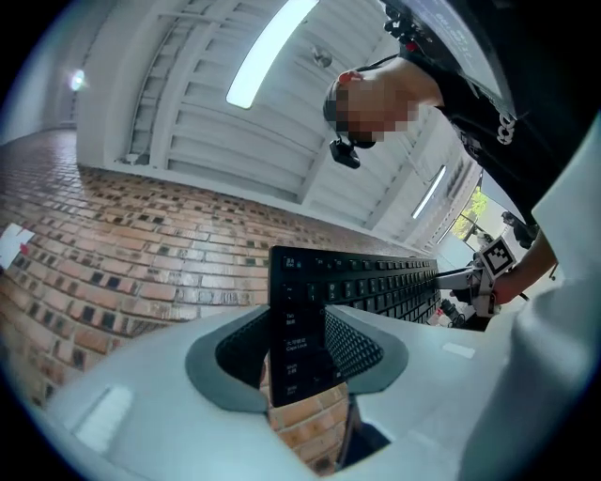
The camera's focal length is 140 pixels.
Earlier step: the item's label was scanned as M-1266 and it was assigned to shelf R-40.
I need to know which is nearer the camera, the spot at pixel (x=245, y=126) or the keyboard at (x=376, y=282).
the keyboard at (x=376, y=282)

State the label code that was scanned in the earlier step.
M-1266

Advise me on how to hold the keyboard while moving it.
Grip its edges gently, without pressing keys.

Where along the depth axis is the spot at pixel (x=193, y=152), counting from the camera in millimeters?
approximately 1062 mm

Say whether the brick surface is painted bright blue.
No, the bricks are brownish-red with some dark ones.

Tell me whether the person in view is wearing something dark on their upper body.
Yes, the person is wearing a dark top.

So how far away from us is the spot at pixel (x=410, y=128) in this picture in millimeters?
approximately 1593 mm

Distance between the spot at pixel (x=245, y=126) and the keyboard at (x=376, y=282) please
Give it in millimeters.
approximately 1585 mm

